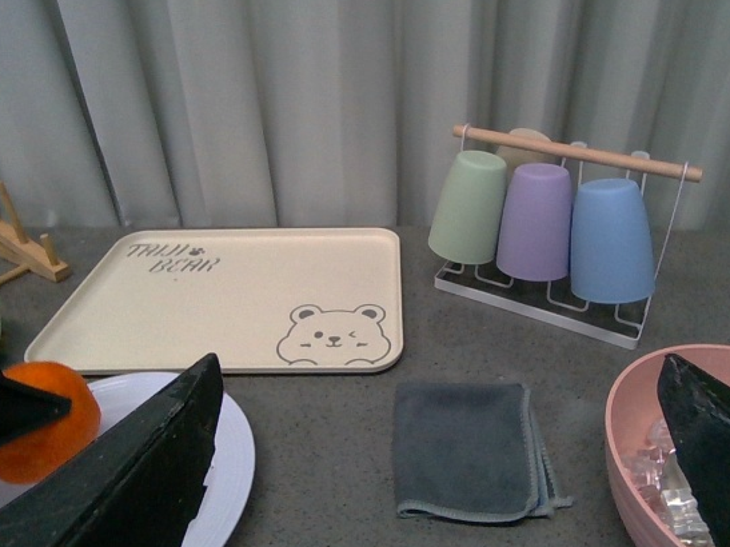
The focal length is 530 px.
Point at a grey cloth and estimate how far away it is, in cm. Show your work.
Position in the image: (470, 460)
Edge pixels: (393, 452), (546, 452)
Apparent size = 546 - 393 = 153 px
Physical size ~ 12.5 cm
Depth = focal length * physical size / apparent size = 530 * 12.5 / 153 = 43.3 cm
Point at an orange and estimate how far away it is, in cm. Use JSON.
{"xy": [26, 460], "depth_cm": 35.3}
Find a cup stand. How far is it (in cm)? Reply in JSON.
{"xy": [550, 302], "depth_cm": 60.0}
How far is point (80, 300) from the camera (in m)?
0.63
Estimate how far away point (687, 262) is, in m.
0.70
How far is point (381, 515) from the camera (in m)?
0.39
